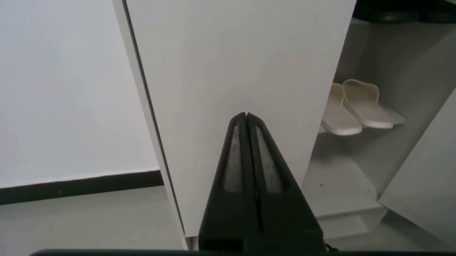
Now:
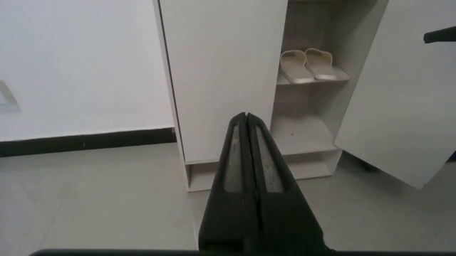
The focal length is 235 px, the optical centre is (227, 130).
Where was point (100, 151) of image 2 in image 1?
[80, 199]
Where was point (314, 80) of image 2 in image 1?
[362, 128]
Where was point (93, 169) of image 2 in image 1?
[70, 225]
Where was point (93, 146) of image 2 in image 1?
[72, 193]
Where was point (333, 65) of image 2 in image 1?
[380, 103]
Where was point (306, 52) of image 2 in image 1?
[343, 85]
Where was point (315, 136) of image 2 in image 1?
[350, 187]
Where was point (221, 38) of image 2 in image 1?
[235, 90]
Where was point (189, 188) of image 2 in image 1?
hidden
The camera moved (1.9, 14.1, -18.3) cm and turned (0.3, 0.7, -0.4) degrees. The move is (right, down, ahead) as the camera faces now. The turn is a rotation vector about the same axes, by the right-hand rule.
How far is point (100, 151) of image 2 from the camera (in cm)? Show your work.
Match in image 1: (80, 199)
Lens distortion: small
Without the rotation = (80, 199) rotated by (-0.3, -0.7, 0.4) degrees = (75, 200)
Parallax in y = 200 - 151 = 49 px
Pixels from centre = 200 - 130 = 70 px
Depth = (focal length × move down - pixels from centre × move ahead) / parallax = (235 × 14.1 - 70 × (-18.3)) / 49 = (3313.5 - (-1281)) / 49 = 4594.5 / 49 = 93.8 cm
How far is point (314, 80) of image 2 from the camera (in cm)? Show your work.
Match in image 1: (362, 128)
Lens distortion: small
Without the rotation = (362, 128) rotated by (-0.3, -0.7, 0.4) degrees = (358, 130)
Parallax in y = 130 - 80 = 50 px
Pixels from centre = 130 - 130 = 0 px
Depth = (focal length × move down - pixels from centre × move ahead) / parallax = (235 × 14.1 - 0 × (-18.3)) / 50 = (3313.5 - 0) / 50 = 3313.5 / 50 = 66.3 cm
